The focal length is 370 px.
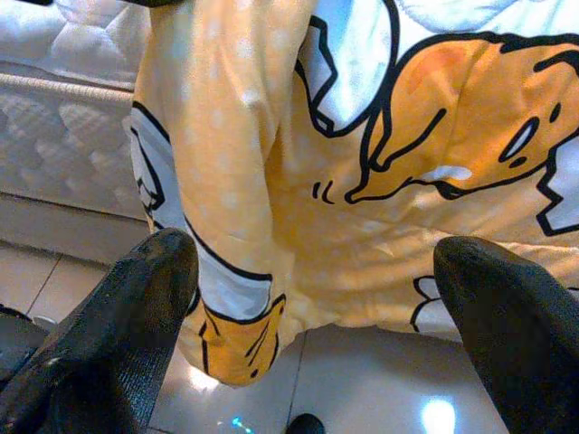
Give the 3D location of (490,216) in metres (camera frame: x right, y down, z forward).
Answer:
(0.165, 0.001, 0.294)

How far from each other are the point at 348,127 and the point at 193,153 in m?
0.11

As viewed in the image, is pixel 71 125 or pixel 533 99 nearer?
pixel 533 99

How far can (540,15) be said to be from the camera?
0.22 meters

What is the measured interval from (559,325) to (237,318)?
274 mm

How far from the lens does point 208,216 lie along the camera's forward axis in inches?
10.45

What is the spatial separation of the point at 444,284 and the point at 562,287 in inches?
1.25

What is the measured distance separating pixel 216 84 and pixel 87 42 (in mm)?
150

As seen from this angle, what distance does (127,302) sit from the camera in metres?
0.07

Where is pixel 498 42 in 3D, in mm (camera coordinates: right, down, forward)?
(132, -109, 226)

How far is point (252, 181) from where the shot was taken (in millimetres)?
254

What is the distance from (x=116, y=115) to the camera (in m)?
0.34

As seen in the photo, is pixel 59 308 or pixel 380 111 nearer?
pixel 380 111

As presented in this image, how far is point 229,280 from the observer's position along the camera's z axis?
11.41 inches

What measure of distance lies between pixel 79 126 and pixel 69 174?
106mm

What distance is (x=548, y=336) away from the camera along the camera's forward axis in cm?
6.1

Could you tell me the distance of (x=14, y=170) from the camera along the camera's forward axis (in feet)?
1.49

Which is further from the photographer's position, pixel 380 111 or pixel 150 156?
pixel 150 156

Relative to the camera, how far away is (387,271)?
0.37 meters

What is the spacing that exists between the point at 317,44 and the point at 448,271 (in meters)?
0.19

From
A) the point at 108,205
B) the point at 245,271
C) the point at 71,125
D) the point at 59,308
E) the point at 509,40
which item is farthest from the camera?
the point at 59,308

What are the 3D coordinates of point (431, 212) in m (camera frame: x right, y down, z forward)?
(0.120, -0.002, 0.305)

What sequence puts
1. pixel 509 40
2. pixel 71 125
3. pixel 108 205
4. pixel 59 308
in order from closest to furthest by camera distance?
1. pixel 509 40
2. pixel 71 125
3. pixel 108 205
4. pixel 59 308
